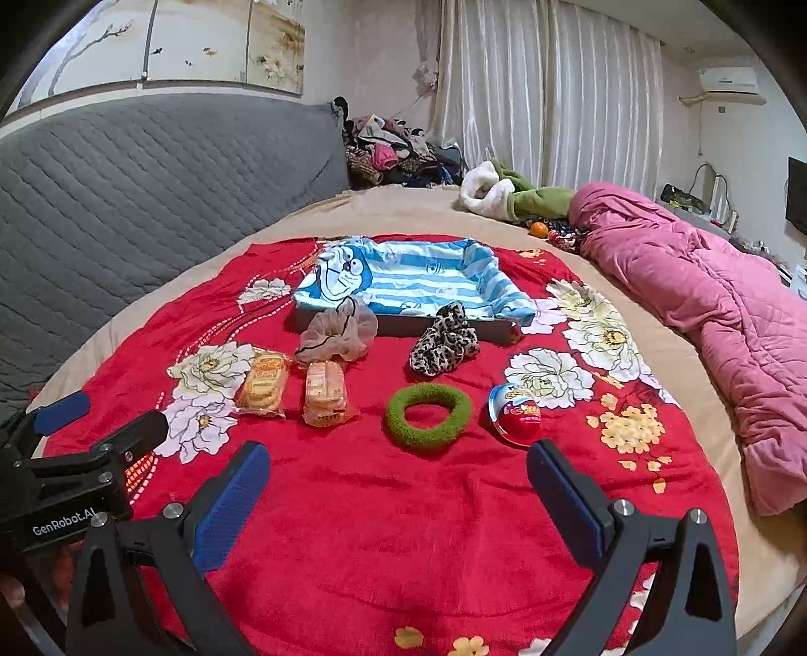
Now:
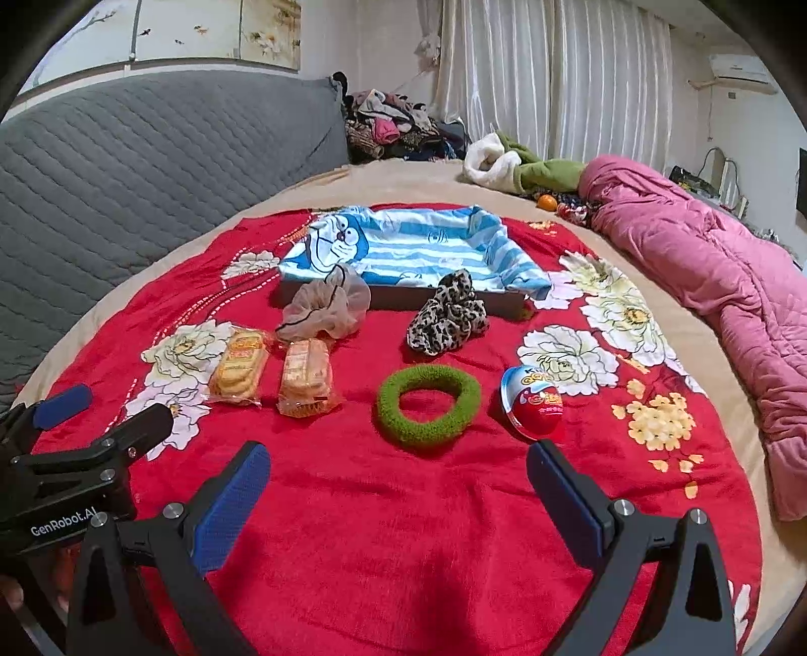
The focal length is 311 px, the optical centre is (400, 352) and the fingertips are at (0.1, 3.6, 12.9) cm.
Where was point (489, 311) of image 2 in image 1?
[480, 337]
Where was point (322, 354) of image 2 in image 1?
[338, 375]
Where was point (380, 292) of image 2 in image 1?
[385, 321]
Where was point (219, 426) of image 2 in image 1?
[248, 434]
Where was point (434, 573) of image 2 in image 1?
[433, 549]
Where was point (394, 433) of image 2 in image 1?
[401, 438]
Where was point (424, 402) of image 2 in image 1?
[424, 414]
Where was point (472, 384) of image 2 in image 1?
[464, 399]
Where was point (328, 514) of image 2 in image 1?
[347, 503]
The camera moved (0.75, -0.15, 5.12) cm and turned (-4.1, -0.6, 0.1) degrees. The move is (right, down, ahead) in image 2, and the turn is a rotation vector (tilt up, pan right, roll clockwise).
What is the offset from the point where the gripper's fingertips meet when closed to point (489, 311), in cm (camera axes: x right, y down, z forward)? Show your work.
Same point in image 1: (480, 337)
Lens distortion: small
Corrected for the turn = (480, 337) rotated by (4.1, 0.6, -0.1) degrees = (484, 314)
Disparity in x = 484 - 489 = -5 px, too small to triangulate
Depth by eye ≈ 35.4 cm
Right of the camera ≈ 10.5 cm
Down from the camera ≈ -4.9 cm
Offset = (right, down, depth) - fingertips = (10.5, -4.9, 35.4) - (0.1, 3.6, 12.9) = (10.4, -8.5, 22.5) cm
Between the fingers? no
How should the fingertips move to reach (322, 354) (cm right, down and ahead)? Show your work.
Same point in image 1: (338, 375)
Lens distortion: small
Corrected for the turn = (338, 375) rotated by (4.1, 0.6, -0.1) degrees = (342, 353)
Disparity in x = 342 - 322 = 20 px
Pixels from centre = 342 - 400 = -58 px
Depth = (focal length * move right - pixels from centre * move ahead) / disparity = (311 * 0.75 - (-58) * 5.12) / 20 = (233.25 - (-296.96)) / 20 = 530.21 / 20 = 26.5 cm
Right of the camera ≈ -6.8 cm
Down from the camera ≈ 0.2 cm
Offset = (right, down, depth) - fingertips = (-6.8, 0.2, 26.5) - (0.1, 3.6, 12.9) = (-6.9, -3.4, 13.6) cm
Between the fingers? no
